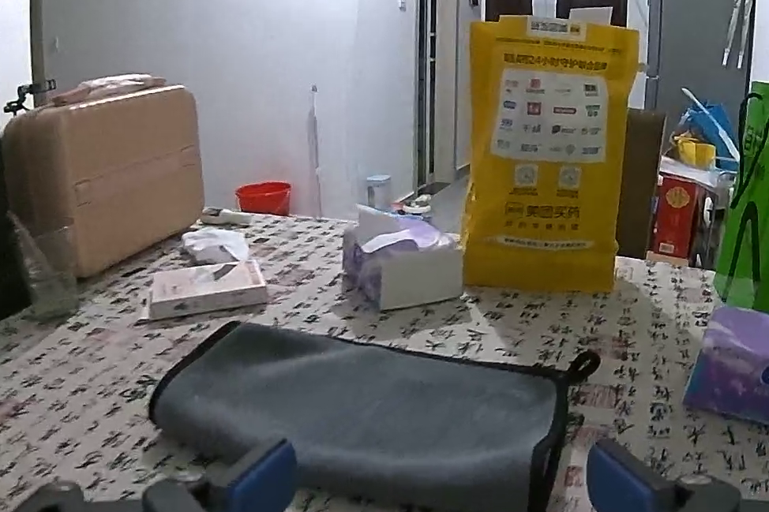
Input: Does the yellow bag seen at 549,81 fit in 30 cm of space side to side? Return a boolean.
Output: true
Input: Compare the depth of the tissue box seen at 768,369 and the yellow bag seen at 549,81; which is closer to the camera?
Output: the tissue box
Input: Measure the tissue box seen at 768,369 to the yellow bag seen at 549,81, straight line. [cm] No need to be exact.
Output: about 34 cm
